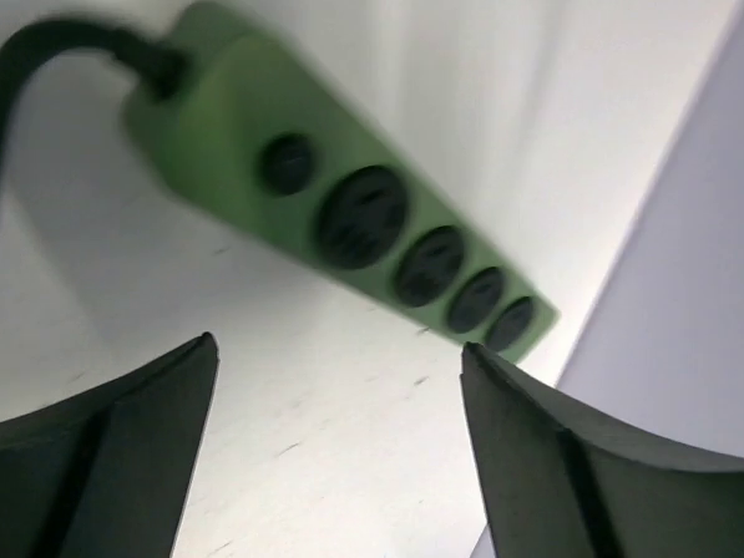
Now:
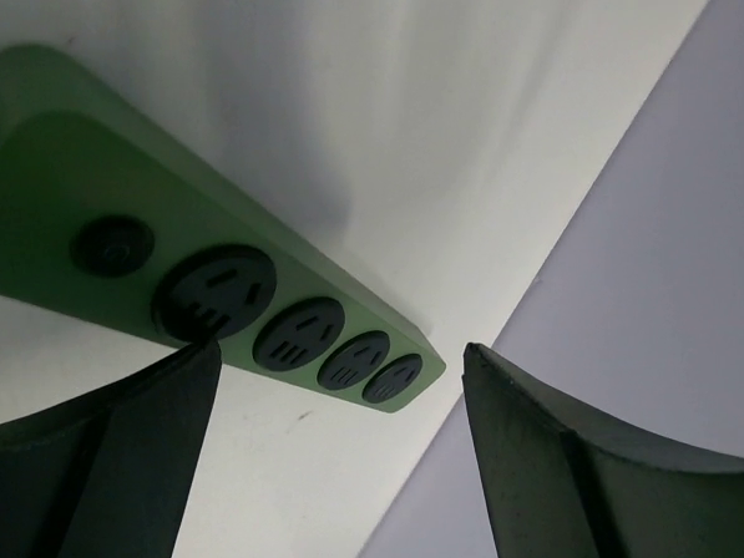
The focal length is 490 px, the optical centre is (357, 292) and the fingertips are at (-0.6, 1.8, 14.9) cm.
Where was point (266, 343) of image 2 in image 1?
[407, 271]
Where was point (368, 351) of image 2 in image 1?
[489, 290]
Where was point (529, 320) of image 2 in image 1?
[632, 266]
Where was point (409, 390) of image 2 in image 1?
[527, 338]
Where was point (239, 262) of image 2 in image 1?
[382, 182]
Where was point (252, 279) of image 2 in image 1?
[392, 200]
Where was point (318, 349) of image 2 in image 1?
[446, 284]
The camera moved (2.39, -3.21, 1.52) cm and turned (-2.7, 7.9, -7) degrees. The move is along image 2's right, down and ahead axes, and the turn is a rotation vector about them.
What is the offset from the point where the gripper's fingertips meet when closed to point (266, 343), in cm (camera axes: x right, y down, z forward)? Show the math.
Same point in image 1: (407, 271)
Lens distortion: small
Corrected for the turn = (407, 271) rotated by (2.7, -7.9, 7) degrees = (343, 250)
Parallax in y = 250 − 343 = -93 px
Pixels from centre = 250 − 292 = -42 px
Depth = (focal length × move down − pixels from centre × move ahead) / parallax = (490 × (-3.21) − (-42) × 1.52) / (-93) = (-1572.9 − (-63.84)) / (-93) = -1509.06 / (-93) = 16.2 cm
Right of the camera = (x − centre x) × depth / focal length = (266 − 357) × 16.2 / 490 = -3.0 cm
Down from the camera = (y − centre y) × depth / focal length = (343 − 292) × 16.2 / 490 = 1.7 cm
From the fingertips = (right, down, depth) − fingertips = (-3.0, 1.7, 16.2) − (-0.6, 1.8, 14.9) = (-2.4, -0.1, 1.3) cm
Would closing now pinch that exact spot? maybe
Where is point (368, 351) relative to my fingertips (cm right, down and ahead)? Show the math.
Same point in image 1: (489, 290)
Lens distortion: small
Corrected for the turn = (489, 290) rotated by (2.7, -7.9, 7) degrees = (420, 279)
Parallax in y = 279 − 351 = -72 px
Pixels from centre = 279 − 292 = -13 px
Depth = (focal length × move down − pixels from centre × move ahead) / parallax = (490 × (-3.21) − (-13) × 1.52) / (-72) = (-1572.9 − (-19.76)) / (-72) = -1553.14 / (-72) = 21.6 cm
Right of the camera = (x − centre x) × depth / focal length = (368 − 357) × 21.6 / 490 = 0.5 cm
Down from the camera = (y − centre y) × depth / focal length = (351 − 292) × 21.6 / 490 = 2.6 cm
From the fingertips = (right, down, depth) − fingertips = (0.5, 2.6, 21.6) − (-0.6, 1.8, 14.9) = (1.1, 0.8, 6.7) cm
Would closing now pinch that exact spot? no
